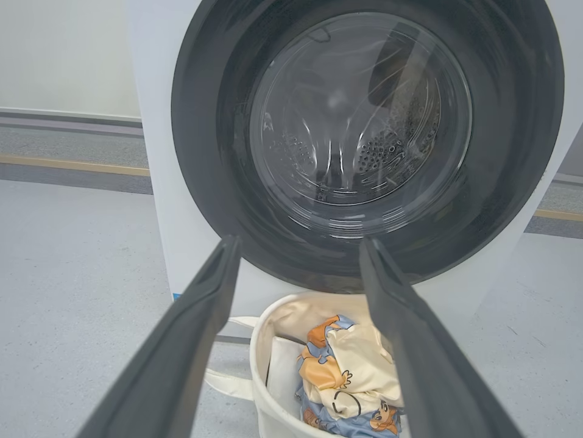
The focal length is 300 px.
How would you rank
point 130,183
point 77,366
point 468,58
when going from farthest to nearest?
point 130,183
point 77,366
point 468,58

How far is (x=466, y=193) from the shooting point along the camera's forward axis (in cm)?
40.3

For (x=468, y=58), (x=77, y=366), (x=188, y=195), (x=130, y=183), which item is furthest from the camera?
(x=130, y=183)

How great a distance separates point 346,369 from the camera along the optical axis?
1.284ft

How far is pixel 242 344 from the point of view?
66.8 cm

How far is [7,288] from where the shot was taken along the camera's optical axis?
0.79 metres

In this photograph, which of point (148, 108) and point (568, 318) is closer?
point (148, 108)

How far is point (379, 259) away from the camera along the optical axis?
0.283 ft

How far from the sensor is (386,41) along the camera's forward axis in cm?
33.9

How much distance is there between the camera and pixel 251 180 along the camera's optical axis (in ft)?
1.46

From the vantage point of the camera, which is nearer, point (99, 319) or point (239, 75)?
point (239, 75)

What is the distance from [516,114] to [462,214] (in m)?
0.15

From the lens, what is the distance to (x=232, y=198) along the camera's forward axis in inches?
17.42

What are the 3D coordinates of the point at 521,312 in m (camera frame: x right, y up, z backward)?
(0.650, -0.267, -0.802)

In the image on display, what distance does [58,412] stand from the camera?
0.55 metres

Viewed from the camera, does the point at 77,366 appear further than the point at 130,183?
No

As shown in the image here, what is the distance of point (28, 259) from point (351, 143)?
38.53 inches

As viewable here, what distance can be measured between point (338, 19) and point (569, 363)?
915 millimetres

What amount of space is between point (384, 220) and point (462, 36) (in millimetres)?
262

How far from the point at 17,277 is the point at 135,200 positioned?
1.406ft

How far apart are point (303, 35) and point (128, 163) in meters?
0.94

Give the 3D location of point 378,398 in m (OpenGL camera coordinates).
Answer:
(0.115, -0.236, -0.391)

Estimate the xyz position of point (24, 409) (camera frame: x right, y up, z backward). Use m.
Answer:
(-0.483, -0.343, -0.549)
